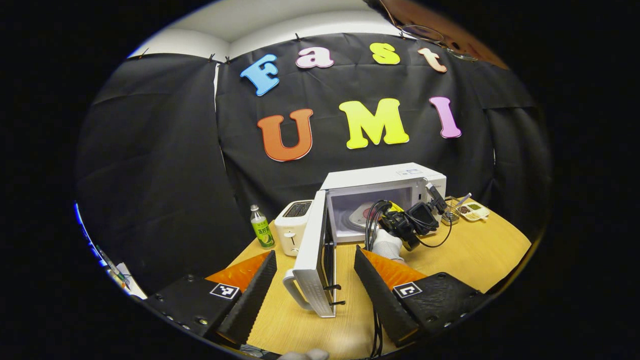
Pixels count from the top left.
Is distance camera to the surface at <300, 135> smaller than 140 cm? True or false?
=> True
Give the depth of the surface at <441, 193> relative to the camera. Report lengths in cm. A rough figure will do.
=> I'd estimate 39 cm.
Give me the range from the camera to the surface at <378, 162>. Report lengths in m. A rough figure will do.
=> The camera is 0.78 m from the surface at <378, 162>.
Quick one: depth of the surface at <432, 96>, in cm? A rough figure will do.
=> Its depth is about 66 cm.
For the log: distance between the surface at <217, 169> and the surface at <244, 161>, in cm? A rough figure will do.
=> Around 16 cm, point to point.
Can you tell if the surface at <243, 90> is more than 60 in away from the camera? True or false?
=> False
